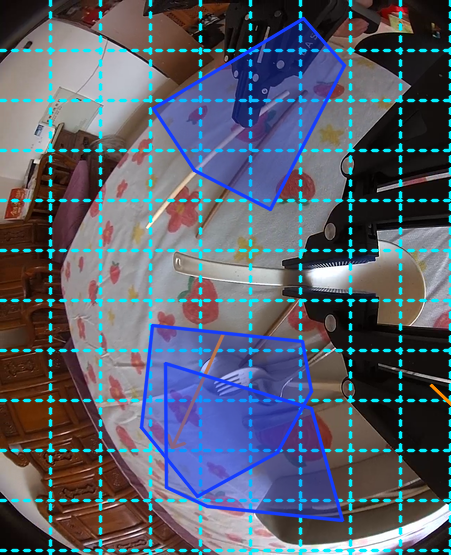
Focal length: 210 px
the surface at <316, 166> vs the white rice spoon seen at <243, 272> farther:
surface at <316, 166>
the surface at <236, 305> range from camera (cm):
19.4
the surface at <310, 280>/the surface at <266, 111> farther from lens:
surface at <266, 111>
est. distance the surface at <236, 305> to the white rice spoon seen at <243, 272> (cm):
7.0
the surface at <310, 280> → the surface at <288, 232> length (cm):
6.7
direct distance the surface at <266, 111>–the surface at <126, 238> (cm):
25.6
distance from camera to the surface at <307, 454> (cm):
15.1
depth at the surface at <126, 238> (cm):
28.5
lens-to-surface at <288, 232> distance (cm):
17.2
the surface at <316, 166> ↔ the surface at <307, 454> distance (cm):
27.5
